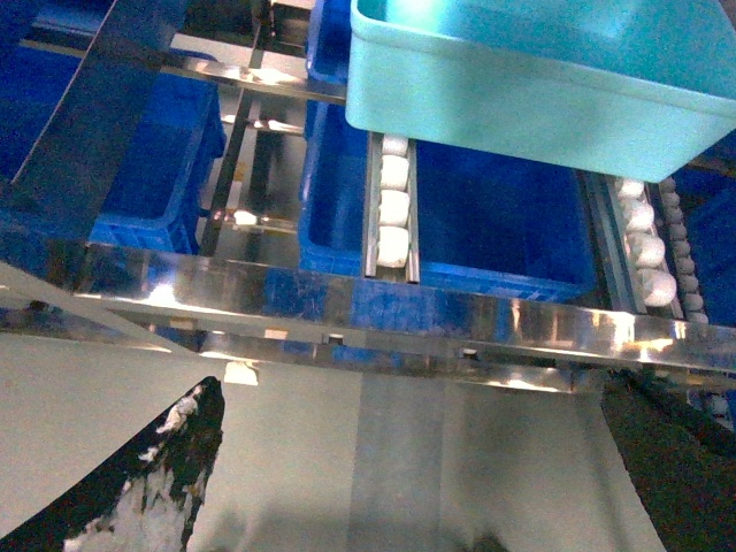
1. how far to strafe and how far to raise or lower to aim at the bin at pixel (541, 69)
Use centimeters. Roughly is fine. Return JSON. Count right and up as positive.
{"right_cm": 10, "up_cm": 4}
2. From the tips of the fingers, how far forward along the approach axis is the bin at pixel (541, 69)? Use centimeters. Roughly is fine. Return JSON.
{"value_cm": 27}
